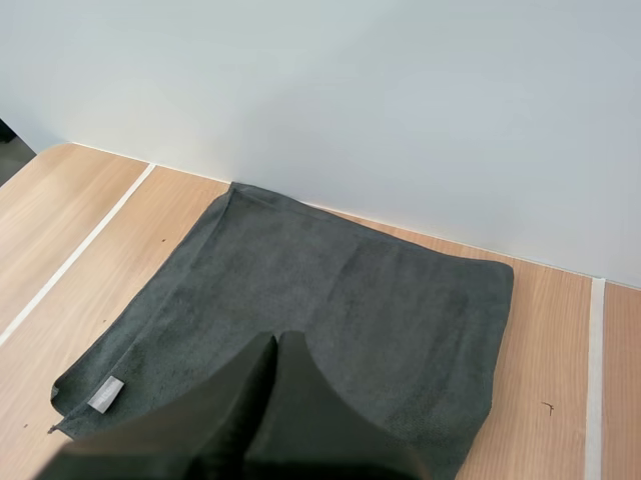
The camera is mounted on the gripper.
In camera coordinates, pixel <406, 340> has a depth of 381 mm.
Out of pixel <570, 66> and pixel <362, 240>, the one further from the camera is pixel <362, 240>.
Of pixel <374, 68> and pixel <302, 275>, the one in front from the camera's view is pixel <374, 68>.
From the camera's viewpoint, the farther of pixel <583, 166> and pixel <77, 237> is pixel <77, 237>.
The segment joining pixel <77, 237> and pixel <302, 275> has a length of 313 mm.
